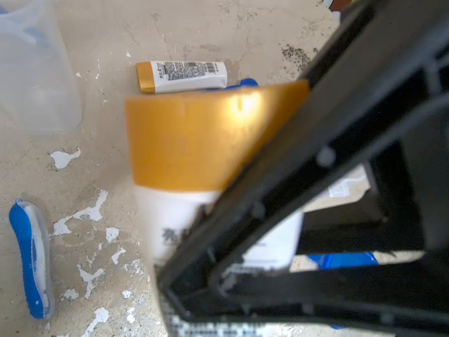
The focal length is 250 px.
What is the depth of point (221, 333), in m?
0.067
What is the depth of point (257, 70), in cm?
39.6
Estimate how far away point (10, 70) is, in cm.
19.6
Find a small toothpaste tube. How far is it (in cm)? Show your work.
Pixel: (162, 76)
Endpoints: (137, 78), (227, 73)
Size in pixels = √((227 - 137)² + (78 - 73)²) = 90 px
True size ≈ 11.7 cm
Distance from the camera = focal length · true size / size in pixels = 250 · 11.7 / 90 = 32.5 cm
